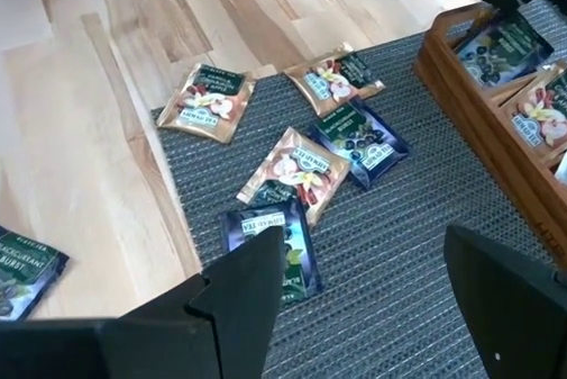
Query: to reach the loose sachets at (309, 167) do the jaws go right? Write 1 for yes and 0 for no.
Result: 0
Query: Along the approach direction, how far must the gripper still advance to reach the loose sachets at (309, 167)? I need it in centimeters. Number only.
Result: 18.9
